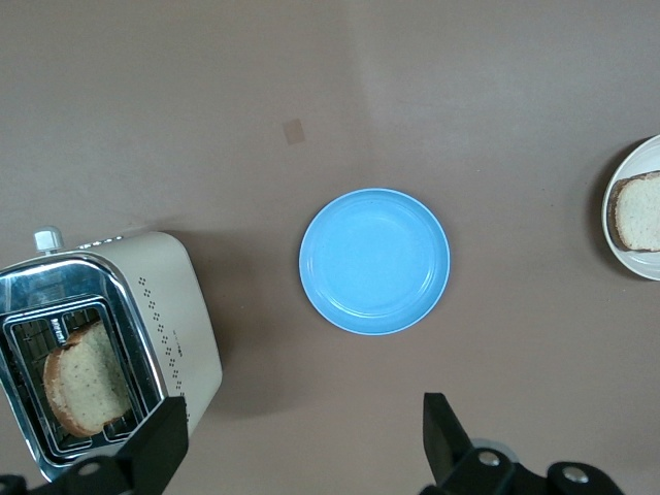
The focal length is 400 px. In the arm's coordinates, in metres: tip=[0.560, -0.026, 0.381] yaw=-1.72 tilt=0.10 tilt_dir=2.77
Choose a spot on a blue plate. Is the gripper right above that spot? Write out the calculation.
Blue plate: pixel (374, 250)
Spot straight below the gripper: (332, 244)
Offset right in the image ~ 0.058 m
Offset up in the image ~ -0.008 m
Image right, in the arm's axes = (cos(yaw), sin(yaw)) = (cos(-1.72), sin(-1.72)) = (-0.149, -0.989)
Image up, in the arm's axes = (-sin(yaw), cos(yaw)) = (0.989, -0.149)
Move = offset right * image right + offset up * image up = 0.058 * (-0.149, -0.989) + (-0.008) * (0.989, -0.149) = (-0.017, -0.056) m
Goal = tip + move = (0.560, -0.026) + (-0.017, -0.056) = (0.543, -0.082) m
Length of the move = sqrt((-0.017)**2 + (-0.056)**2) = 0.059 m
Lined up (within 0.02 m)? 0.059 >= 0.02, so no
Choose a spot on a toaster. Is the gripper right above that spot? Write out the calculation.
Toaster: pixel (131, 284)
Spot straight below the gripper: (332, 244)
Offset right in the image ~ -0.192 m
Offset up in the image ~ -0.009 m
Image right, in the arm's axes = (cos(yaw), sin(yaw)) = (cos(-1.72), sin(-1.72)) = (-0.149, -0.989)
Image up, in the arm's axes = (-sin(yaw), cos(yaw)) = (0.989, -0.149)
Move = offset right * image right + offset up * image up = -0.192 * (-0.149, -0.989) + (-0.009) * (0.989, -0.149) = (0.020, 0.191) m
Goal = tip + move = (0.560, -0.026) + (0.020, 0.191) = (0.580, 0.165) m
Length of the move = sqrt(0.020**2 + 0.191**2) = 0.192 m
Lined up (within 0.02 m)? 0.192 >= 0.02, so no
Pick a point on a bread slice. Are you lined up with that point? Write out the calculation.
Bread slice: pixel (84, 378)
Spot straight below the gripper: (332, 244)
Offset right in the image ~ -0.228 m
Offset up in the image ~ -0.091 m
Image right, in the arm's axes = (cos(yaw), sin(yaw)) = (cos(-1.72), sin(-1.72)) = (-0.149, -0.989)
Image up, in the arm's axes = (-sin(yaw), cos(yaw)) = (0.989, -0.149)
Move = offset right * image right + offset up * image up = -0.228 * (-0.149, -0.989) + (-0.091) * (0.989, -0.149) = (-0.056, 0.239) m
Goal = tip + move = (0.560, -0.026) + (-0.056, 0.239) = (0.504, 0.213) m
Length of the move = sqrt((-0.056)**2 + 0.239**2) = 0.245 m
Lined up (within 0.02 m)? 0.245 >= 0.02, so no
